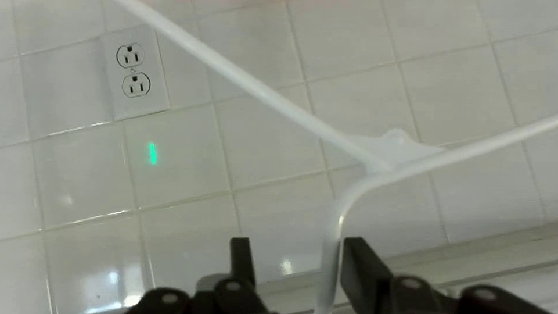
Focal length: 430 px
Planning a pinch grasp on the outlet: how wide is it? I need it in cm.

7.1cm

